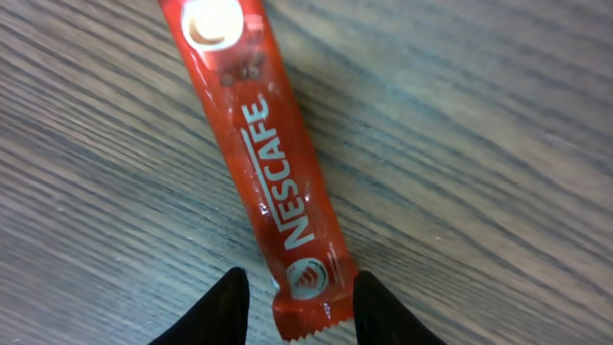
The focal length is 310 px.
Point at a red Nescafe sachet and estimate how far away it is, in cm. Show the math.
Location: (268, 163)
Endpoints: (229, 169), (309, 140)
Apparent size = √((309 − 229)² + (169 − 140)²) = 85 px
Physical size ≈ 2.6 cm
Depth = focal length × physical size ÷ apparent size = 310 × 2.6 ÷ 85 = 9.5 cm
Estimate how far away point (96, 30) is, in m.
0.102
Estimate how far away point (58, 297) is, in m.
0.116
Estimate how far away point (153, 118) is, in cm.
10.6
